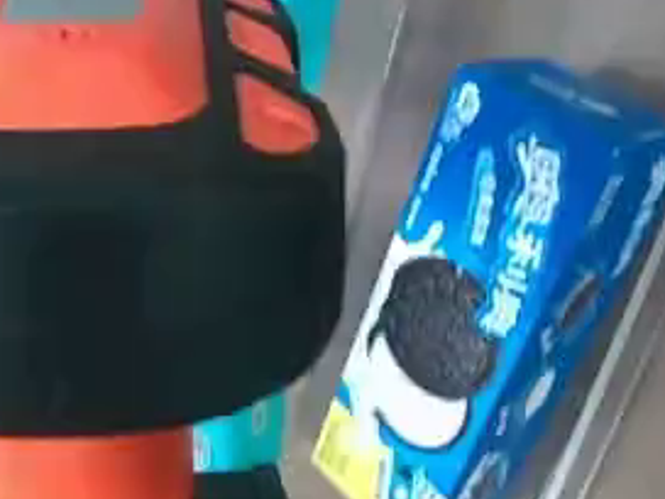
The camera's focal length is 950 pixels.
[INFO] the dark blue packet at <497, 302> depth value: 32.1 centimeters
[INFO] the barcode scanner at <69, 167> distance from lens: 7.9 centimeters
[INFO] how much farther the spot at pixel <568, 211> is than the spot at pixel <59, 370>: 22.0 centimeters
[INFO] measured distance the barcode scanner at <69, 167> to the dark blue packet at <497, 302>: 25.4 centimeters
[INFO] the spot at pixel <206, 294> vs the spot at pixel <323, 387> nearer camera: the spot at pixel <206, 294>
